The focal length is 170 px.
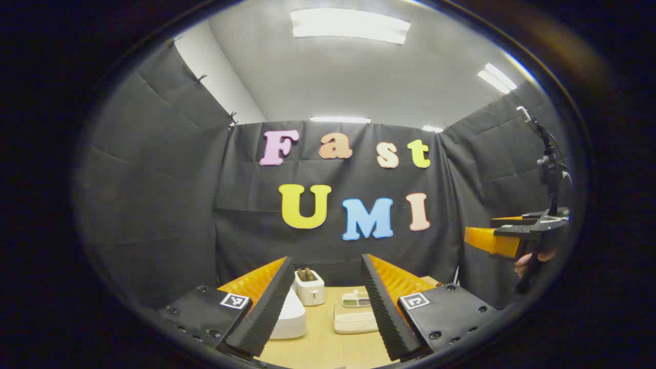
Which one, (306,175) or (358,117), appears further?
(358,117)

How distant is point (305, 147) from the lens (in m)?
1.210

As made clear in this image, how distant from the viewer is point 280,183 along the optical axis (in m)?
1.121

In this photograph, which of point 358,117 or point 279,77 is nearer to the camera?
point 279,77

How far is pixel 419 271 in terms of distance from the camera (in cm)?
95.5

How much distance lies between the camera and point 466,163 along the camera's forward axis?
868mm

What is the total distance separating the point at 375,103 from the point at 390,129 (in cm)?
160.1

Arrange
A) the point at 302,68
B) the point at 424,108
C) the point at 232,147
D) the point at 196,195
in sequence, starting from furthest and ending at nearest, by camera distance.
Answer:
the point at 424,108
the point at 302,68
the point at 232,147
the point at 196,195

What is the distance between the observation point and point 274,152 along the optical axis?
1.194m

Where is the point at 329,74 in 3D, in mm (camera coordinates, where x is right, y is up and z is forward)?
(9, 1891, 1861)

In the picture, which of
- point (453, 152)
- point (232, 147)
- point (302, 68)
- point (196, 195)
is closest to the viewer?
point (196, 195)

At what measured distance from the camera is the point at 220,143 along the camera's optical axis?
112.8 centimetres

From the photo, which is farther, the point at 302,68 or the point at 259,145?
the point at 302,68

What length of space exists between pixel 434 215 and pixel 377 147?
2.462ft

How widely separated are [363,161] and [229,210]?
1071 millimetres

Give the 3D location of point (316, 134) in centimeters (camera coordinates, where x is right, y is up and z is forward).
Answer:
(-9.8, 48.6, 124.5)

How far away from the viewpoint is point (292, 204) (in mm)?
1073

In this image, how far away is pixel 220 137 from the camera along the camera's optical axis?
1.117m

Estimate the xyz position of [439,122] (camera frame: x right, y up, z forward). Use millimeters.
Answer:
(2257, 1515, 2502)

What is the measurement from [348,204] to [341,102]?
7.361 feet

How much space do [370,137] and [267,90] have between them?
2.091 meters

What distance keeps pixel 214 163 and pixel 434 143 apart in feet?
6.117

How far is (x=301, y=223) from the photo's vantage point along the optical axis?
1.050 m
